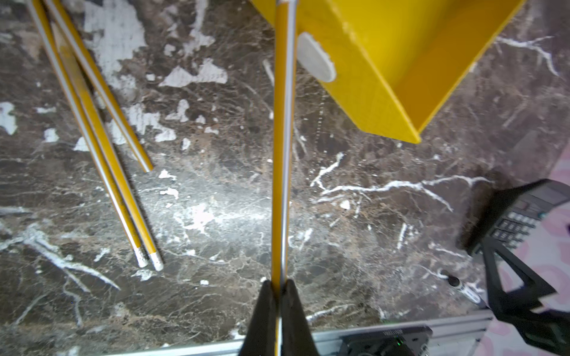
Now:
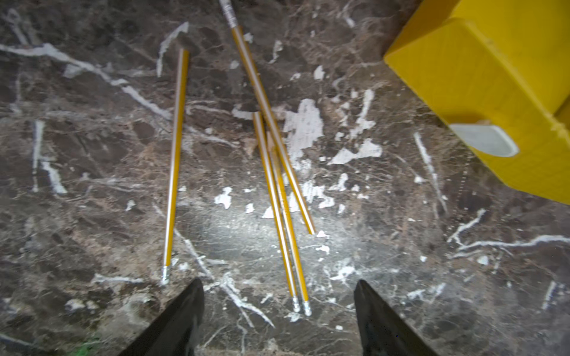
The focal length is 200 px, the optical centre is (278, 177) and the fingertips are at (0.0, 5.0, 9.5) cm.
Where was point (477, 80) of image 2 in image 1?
out of view
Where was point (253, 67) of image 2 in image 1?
out of view
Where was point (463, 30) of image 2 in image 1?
out of view
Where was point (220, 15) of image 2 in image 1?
out of view
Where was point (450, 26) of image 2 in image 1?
out of view
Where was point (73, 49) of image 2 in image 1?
out of view
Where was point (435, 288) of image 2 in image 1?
[303, 234]
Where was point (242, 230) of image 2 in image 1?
[44, 166]
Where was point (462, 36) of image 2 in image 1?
out of view
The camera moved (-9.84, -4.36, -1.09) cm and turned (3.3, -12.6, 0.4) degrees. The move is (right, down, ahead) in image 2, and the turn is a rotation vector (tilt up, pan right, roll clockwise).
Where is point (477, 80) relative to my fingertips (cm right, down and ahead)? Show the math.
In image 1: out of view, so can't triangulate
Depth: about 12.0 cm
Right of the camera: about 12.0 cm
Down from the camera: about -5.5 cm
From the fingertips = (right, down, depth) - fingertips = (12.0, -5.5, 12.0) - (0.0, 5.0, 9.5) = (12.0, -10.5, 2.5) cm
Between the fingers? no
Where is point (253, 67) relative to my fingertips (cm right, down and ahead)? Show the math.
In image 1: out of view, so can't triangulate
Depth: about 15.4 cm
Right of the camera: about -1.9 cm
Down from the camera: about -8.0 cm
From the fingertips = (right, down, depth) - fingertips = (-1.9, -8.0, 15.4) - (0.0, 5.0, 9.5) = (-1.9, -13.0, 5.9) cm
Between the fingers? no
